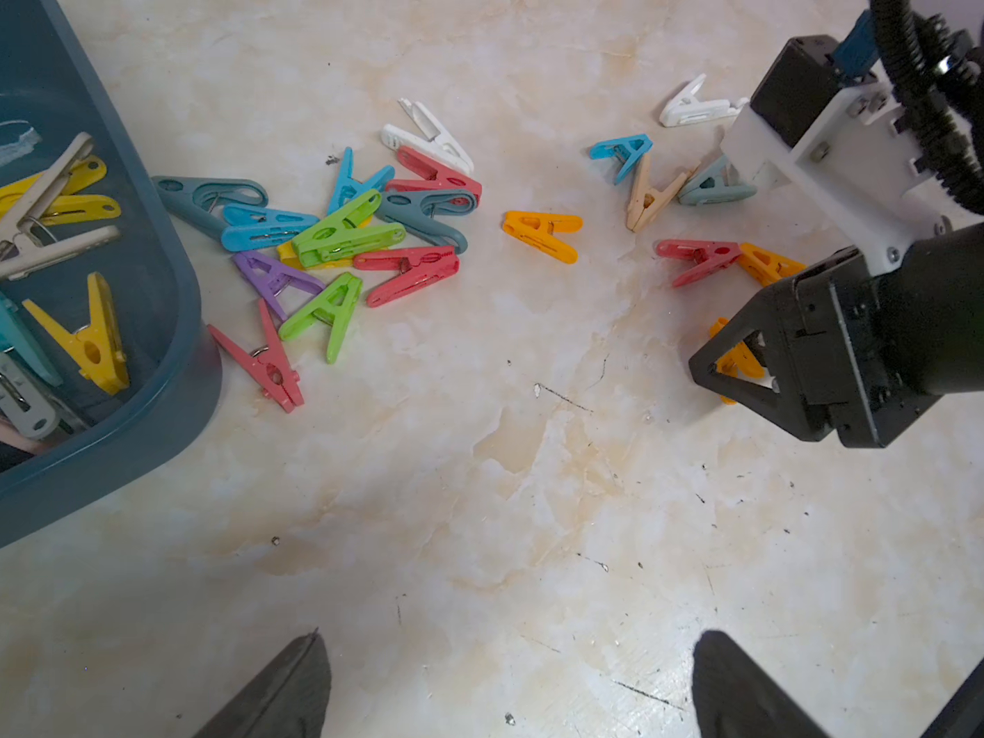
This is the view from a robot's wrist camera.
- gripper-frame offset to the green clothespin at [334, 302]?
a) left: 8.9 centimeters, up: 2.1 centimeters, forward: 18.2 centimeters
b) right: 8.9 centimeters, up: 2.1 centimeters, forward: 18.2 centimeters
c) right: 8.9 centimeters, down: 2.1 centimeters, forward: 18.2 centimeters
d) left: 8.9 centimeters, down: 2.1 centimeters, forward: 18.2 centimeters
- a
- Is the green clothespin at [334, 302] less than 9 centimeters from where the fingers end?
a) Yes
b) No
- b
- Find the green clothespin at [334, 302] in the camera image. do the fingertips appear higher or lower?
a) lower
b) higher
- a
